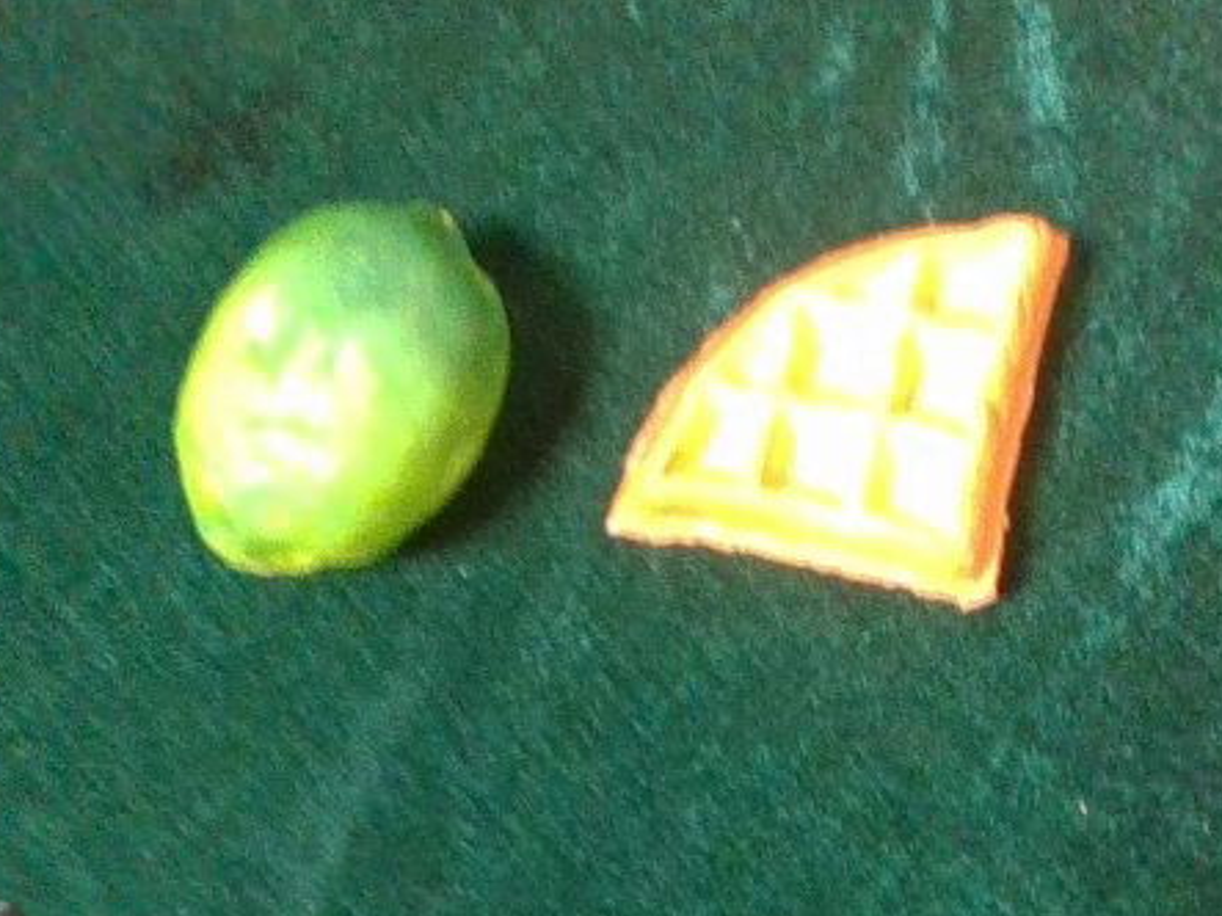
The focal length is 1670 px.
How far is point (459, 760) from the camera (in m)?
0.390
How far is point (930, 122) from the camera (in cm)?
39.1
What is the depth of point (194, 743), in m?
0.399
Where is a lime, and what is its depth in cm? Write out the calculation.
Position in the image: (343, 387)
Edge pixels: (342, 205), (342, 566)
Apparent size = 566 - 205 = 361 px
Actual size: about 7.7 cm
Distance from the camera = focal length * actual size / apparent size = 1670 * 7.7 / 361 = 35.6 cm
